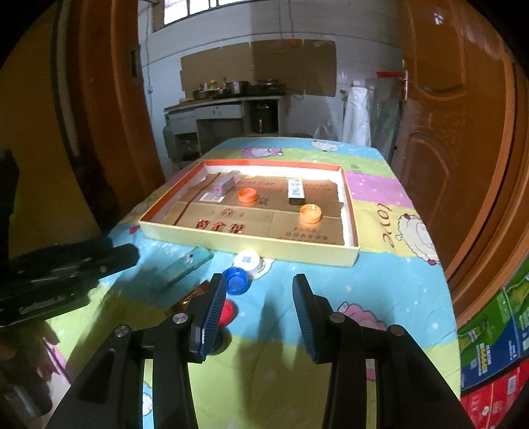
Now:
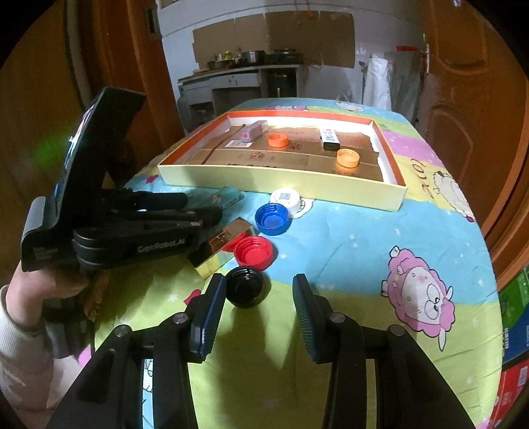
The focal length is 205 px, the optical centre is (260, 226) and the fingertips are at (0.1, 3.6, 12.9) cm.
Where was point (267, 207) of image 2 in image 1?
[231, 270]
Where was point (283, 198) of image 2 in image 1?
[245, 261]
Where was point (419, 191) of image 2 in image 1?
[378, 242]
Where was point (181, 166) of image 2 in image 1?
[157, 225]
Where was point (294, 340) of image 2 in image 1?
[249, 380]
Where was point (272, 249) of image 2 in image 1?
[233, 308]
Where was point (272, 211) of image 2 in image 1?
[235, 273]
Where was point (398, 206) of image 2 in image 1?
[352, 262]
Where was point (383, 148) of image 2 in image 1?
[347, 200]
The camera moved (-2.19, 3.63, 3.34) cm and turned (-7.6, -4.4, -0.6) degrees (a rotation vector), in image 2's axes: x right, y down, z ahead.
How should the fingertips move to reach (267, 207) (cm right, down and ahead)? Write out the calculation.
In image 1: (231, 270)
Lens distortion: small
Corrected for the turn = (231, 270) rotated by (7.6, 4.4, 0.6) degrees = (247, 242)
Disparity in y = 242 - 207 = 35 px
Pixels from centre = 242 - 226 = 16 px
Depth = (focal length * move down - pixels from centre * move ahead) / disparity = (205 * 3.63 - 16 * 3.34) / 35 = (744.15 - 53.44) / 35 = 690.71 / 35 = 19.7 cm
Right of the camera = (x - centre x) * depth / focal length = (267 - 260) * 19.7 / 205 = 0.7 cm
Down from the camera = (y - centre y) * depth / focal length = (207 - 226) * 19.7 / 205 = -1.8 cm
From the fingertips = (right, down, depth) - fingertips = (0.7, -1.8, 19.7) - (0.1, 3.6, 12.9) = (0.6, -5.4, 6.8) cm
Between the fingers? no
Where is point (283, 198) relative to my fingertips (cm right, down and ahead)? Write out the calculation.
In image 1: (245, 261)
Lens distortion: small
Corrected for the turn = (245, 261) rotated by (7.6, 4.4, 0.6) degrees = (261, 233)
Disparity in y = 233 - 198 = 35 px
Pixels from centre = 233 - 226 = 7 px
Depth = (focal length * move down - pixels from centre * move ahead) / disparity = (205 * 3.63 - 7 * 3.34) / 35 = (744.15 - 23.38) / 35 = 720.77 / 35 = 20.6 cm
Right of the camera = (x - centre x) * depth / focal length = (283 - 260) * 20.6 / 205 = 2.3 cm
Down from the camera = (y - centre y) * depth / focal length = (198 - 226) * 20.6 / 205 = -2.8 cm
From the fingertips = (right, down, depth) - fingertips = (2.3, -2.8, 20.6) - (0.1, 3.6, 12.9) = (2.2, -6.4, 7.7) cm
Between the fingers? no
